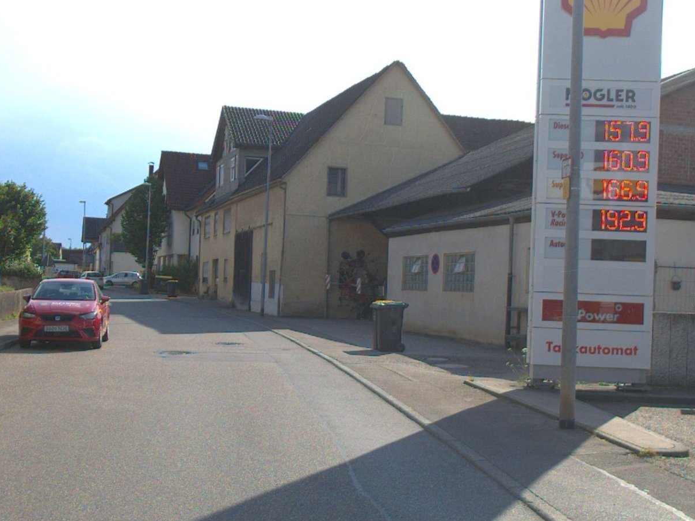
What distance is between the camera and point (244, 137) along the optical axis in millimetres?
50424

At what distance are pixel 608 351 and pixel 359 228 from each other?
28.1m

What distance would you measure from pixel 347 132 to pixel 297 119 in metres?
13.1

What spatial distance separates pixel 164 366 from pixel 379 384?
4517 millimetres

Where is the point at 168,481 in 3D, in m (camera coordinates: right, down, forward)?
(-1.34, 1.58, 6.88)

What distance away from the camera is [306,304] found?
133ft

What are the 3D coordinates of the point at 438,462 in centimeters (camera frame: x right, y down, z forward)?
(76, 162, 785)

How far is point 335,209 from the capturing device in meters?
41.0

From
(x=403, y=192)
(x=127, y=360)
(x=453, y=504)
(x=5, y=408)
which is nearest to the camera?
(x=453, y=504)

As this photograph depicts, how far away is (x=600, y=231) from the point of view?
13.6 meters

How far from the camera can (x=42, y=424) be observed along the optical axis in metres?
9.51

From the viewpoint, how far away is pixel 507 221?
77.4ft

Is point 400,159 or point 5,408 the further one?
point 400,159

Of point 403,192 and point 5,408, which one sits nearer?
point 5,408

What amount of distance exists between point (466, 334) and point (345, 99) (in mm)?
22600

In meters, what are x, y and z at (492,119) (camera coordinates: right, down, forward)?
(7.29, -6.80, 47.73)

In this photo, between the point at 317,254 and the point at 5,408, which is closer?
the point at 5,408

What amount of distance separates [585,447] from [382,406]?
3.33 m

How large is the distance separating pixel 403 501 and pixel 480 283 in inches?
734

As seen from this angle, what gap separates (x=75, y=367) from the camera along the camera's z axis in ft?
51.3

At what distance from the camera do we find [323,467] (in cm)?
759

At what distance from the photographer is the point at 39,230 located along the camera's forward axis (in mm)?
52508

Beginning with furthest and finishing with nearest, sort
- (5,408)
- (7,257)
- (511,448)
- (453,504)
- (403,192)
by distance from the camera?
(7,257), (403,192), (5,408), (511,448), (453,504)
